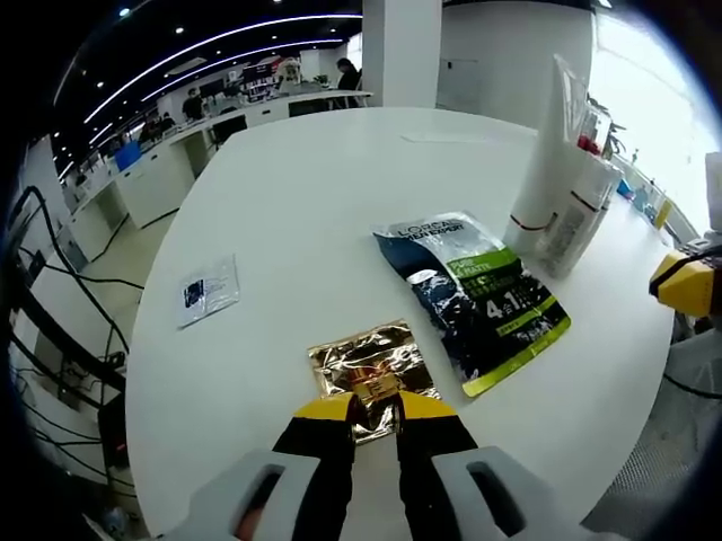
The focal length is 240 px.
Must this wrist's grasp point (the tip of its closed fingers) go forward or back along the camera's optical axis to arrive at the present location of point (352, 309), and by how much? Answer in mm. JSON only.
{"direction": "forward", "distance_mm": 36}

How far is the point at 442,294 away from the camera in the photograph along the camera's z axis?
0.528ft

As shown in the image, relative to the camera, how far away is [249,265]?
189mm

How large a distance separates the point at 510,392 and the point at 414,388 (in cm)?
6.3

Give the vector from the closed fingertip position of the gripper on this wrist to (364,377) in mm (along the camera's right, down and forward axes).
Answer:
(-1, 2, 4)

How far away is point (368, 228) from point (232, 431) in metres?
0.198

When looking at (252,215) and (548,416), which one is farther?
(252,215)

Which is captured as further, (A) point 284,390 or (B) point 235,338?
(B) point 235,338

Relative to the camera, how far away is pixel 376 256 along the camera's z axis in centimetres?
19.4

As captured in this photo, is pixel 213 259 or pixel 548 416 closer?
pixel 548 416

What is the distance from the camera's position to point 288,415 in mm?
114

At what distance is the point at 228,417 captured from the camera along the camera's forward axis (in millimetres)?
109

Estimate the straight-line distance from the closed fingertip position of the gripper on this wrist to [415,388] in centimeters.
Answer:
2.8

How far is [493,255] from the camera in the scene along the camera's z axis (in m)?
0.187

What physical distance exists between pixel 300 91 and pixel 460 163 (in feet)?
11.349

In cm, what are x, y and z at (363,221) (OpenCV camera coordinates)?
(-0.8, -6.2, 22.6)

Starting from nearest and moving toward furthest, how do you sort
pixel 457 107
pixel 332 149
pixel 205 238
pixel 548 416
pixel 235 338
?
pixel 548 416 < pixel 235 338 < pixel 205 238 < pixel 332 149 < pixel 457 107

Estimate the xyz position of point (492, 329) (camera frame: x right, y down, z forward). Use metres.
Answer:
(0.080, 0.030, 0.142)

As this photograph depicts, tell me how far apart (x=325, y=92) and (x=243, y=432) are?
9.727 feet

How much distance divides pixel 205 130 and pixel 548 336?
11.416 ft

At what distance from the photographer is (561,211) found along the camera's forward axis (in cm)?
14.4

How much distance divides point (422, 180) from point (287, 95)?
3.505m

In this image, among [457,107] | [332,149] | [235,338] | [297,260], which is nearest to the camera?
[235,338]

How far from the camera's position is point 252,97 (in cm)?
228.4

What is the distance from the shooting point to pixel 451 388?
0.125 metres

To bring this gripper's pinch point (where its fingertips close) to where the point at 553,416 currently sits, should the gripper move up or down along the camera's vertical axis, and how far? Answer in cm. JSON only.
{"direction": "down", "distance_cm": 3.5}

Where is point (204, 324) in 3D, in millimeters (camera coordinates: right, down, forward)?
(-129, 30, 150)
